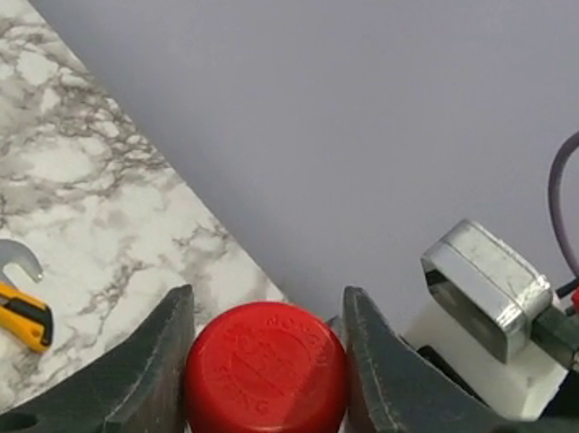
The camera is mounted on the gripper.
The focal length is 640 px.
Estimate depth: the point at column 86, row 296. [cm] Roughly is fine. 55 cm
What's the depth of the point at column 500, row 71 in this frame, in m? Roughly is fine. 0.64 m
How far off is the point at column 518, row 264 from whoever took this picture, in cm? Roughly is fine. 21 cm
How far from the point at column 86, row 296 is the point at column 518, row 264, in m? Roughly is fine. 0.43 m
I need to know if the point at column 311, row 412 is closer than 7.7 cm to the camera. nope
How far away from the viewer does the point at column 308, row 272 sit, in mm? 802 mm
